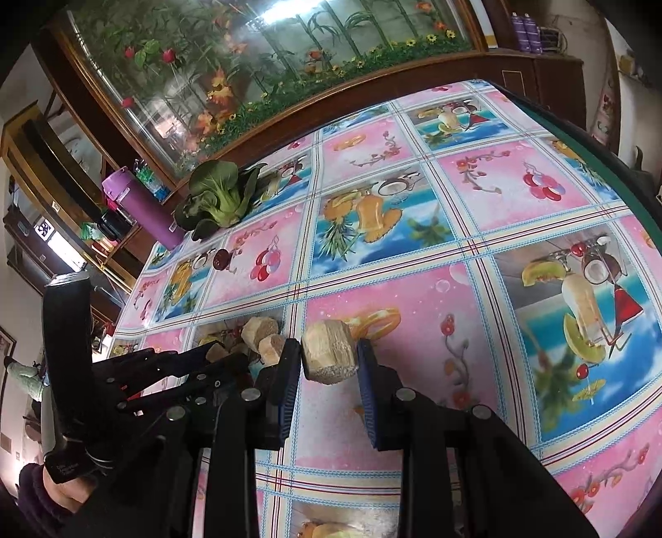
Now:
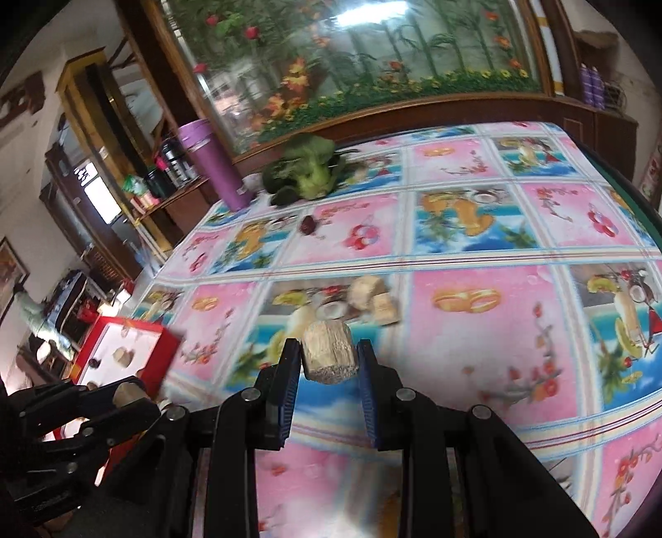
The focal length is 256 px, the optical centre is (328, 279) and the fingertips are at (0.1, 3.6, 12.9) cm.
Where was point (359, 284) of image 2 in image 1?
[246, 330]
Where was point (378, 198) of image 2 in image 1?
[285, 213]
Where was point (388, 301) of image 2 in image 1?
[271, 345]
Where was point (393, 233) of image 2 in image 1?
[293, 255]
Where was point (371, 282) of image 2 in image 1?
[255, 326]
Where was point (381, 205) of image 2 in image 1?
[286, 222]
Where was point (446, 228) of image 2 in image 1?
[345, 238]
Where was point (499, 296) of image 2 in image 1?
[398, 315]
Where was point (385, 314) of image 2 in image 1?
[270, 359]
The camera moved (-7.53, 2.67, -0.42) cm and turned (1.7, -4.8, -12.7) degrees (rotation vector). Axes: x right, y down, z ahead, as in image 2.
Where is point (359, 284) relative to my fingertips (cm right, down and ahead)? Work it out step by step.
Same point in image 1: (246, 330)
Lens distortion: small
With the camera's turn undone = (246, 330) rotated by (-1.7, 4.8, 12.7) degrees = (259, 320)
Shift in x = 259 - 359 = -100 px
Pixels from centre = 259 - 328 = -69 px
Depth = (focal length × move right - pixels from centre × move ahead) / shift = (256 × (-7.53) - (-69) × (-0.42)) / (-100) = (-1927.68 - 28.98) / (-100) = -1956.66 / (-100) = 19.6 cm
Right of the camera = (x - centre x) × depth / focal length = (359 - 328) × 19.6 / 256 = 2.4 cm
Down from the camera = (y - centre y) × depth / focal length = (284 - 279) × 19.6 / 256 = 0.4 cm
From the fingertips = (right, down, depth) - fingertips = (2.4, 0.4, 19.6) - (0.1, 3.6, 12.9) = (2.3, -3.2, 6.7) cm
Is that point where the fingertips would close? no
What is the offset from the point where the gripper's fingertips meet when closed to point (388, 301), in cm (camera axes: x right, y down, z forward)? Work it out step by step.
Same point in image 1: (271, 345)
Lens distortion: small
With the camera's turn undone = (271, 345) rotated by (-1.7, 4.8, 12.7) degrees = (279, 340)
Shift in x = 279 - 388 = -109 px
Pixels from centre = 279 - 328 = -49 px
Depth = (focal length × move right - pixels from centre × move ahead) / shift = (256 × (-7.53) - (-49) × (-0.42)) / (-109) = (-1927.68 - 20.58) / (-109) = -1948.26 / (-109) = 17.9 cm
Right of the camera = (x - centre x) × depth / focal length = (388 - 328) × 17.9 / 256 = 4.2 cm
Down from the camera = (y - centre y) × depth / focal length = (301 - 279) × 17.9 / 256 = 1.5 cm
From the fingertips = (right, down, depth) - fingertips = (4.2, 1.5, 17.9) - (0.1, 3.6, 12.9) = (4.1, -2.1, 5.0) cm
Is that point where the fingertips would close? no
